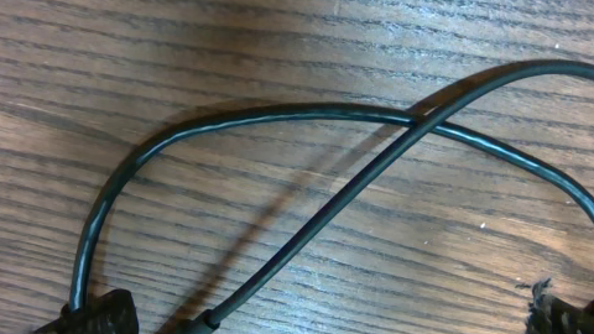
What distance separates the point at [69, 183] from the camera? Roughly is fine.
12 centimetres

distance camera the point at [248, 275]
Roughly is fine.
13 centimetres

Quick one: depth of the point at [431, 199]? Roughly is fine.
12 centimetres

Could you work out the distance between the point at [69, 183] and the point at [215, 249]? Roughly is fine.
5 centimetres

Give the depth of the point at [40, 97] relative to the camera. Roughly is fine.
12 centimetres

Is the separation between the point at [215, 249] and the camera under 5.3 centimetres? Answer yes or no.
no

